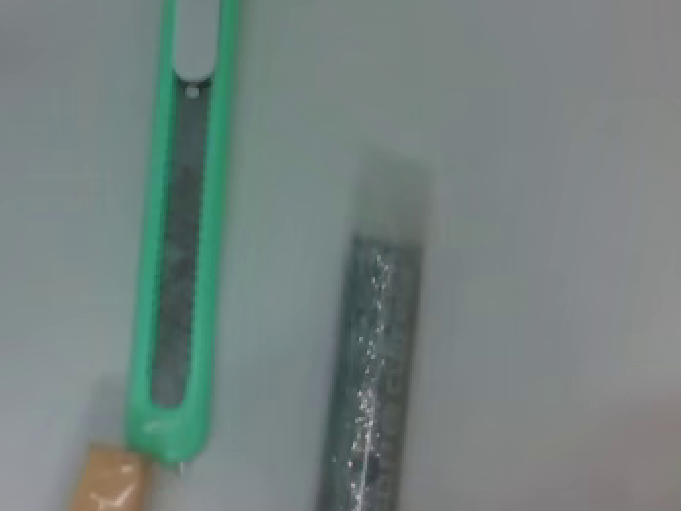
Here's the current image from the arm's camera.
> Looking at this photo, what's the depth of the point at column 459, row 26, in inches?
9.7 inches
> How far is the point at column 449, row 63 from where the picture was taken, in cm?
24.3 centimeters
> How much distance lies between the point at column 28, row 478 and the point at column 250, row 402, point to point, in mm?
42 millimeters
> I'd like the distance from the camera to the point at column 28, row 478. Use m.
0.216 meters
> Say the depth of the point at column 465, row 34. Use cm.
24.5 centimeters
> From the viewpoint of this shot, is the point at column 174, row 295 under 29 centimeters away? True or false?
true
